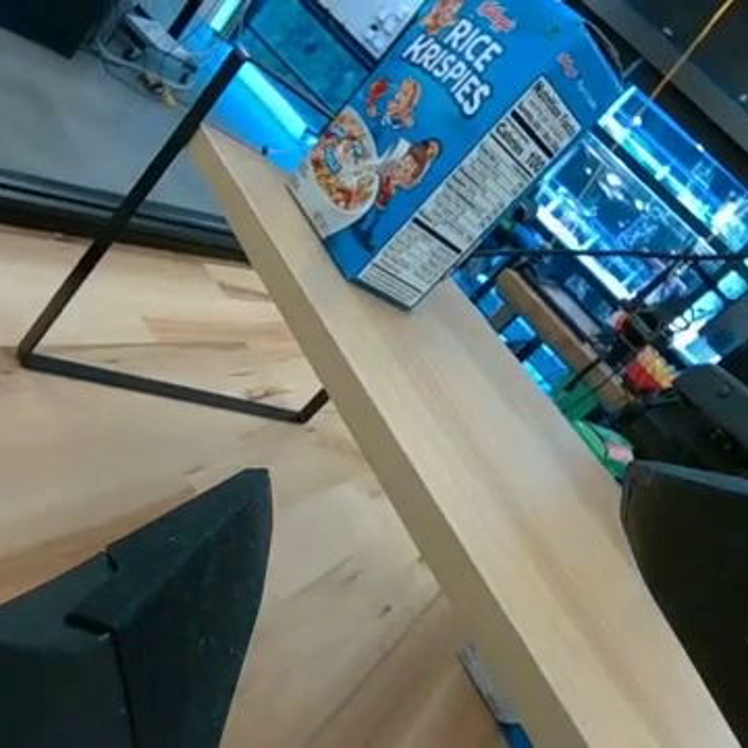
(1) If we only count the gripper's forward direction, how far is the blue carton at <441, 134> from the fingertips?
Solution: The gripper's remaining advance to be level with the blue carton at <441, 134> is 7 in.
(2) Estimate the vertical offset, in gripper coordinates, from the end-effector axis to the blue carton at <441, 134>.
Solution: The up/down offset of the blue carton at <441, 134> from the tool axis, in gripper coordinates, is 2 in up.
